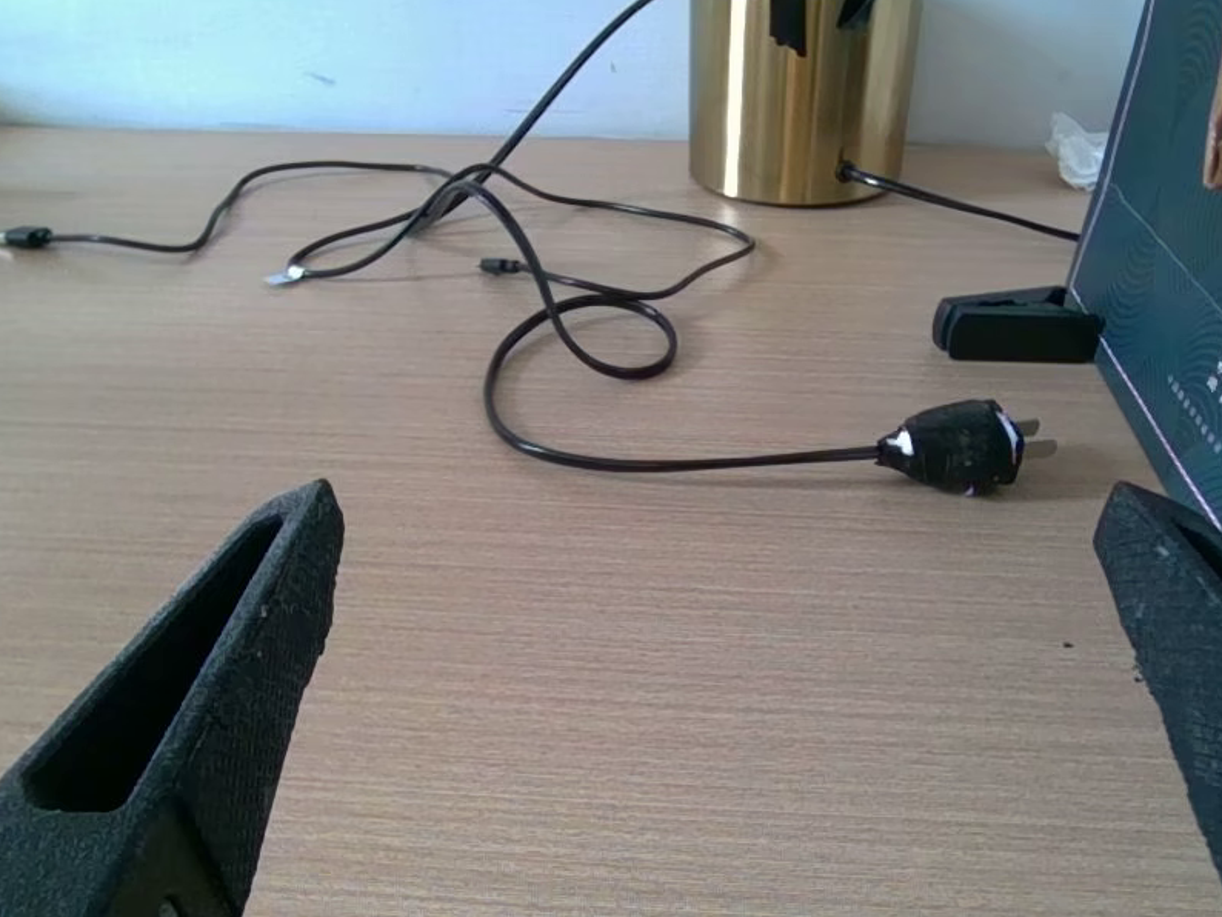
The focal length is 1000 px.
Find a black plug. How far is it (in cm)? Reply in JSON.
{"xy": [956, 445], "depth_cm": 30.1}
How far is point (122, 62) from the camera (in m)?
0.60
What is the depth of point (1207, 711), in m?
0.10
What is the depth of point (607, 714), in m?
0.24
